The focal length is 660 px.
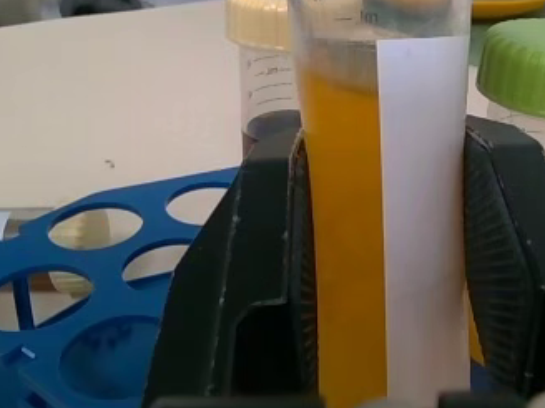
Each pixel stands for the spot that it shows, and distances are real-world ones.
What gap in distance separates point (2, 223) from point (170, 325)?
171 mm

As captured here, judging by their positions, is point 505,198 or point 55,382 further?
point 55,382

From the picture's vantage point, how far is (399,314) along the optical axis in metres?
0.089

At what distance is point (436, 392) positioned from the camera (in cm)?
9.4

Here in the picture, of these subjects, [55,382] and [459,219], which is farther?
[55,382]

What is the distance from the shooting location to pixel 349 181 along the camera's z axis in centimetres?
8.5

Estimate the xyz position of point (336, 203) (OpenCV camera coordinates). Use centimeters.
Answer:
(0.9, 0.0, 8.7)

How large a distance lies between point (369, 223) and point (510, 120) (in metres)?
0.040

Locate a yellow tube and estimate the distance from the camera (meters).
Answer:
[373,193], 0.084 meters

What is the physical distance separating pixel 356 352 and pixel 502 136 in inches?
1.43

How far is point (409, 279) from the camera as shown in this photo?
0.287ft

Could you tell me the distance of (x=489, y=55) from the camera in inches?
4.60

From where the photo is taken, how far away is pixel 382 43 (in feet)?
0.260

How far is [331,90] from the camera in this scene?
8.4cm

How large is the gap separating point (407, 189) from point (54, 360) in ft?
0.302

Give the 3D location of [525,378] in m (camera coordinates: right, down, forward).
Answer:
(0.026, 0.018, 0.067)

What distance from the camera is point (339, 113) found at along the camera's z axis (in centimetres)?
8.4

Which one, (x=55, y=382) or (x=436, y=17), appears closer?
(x=436, y=17)
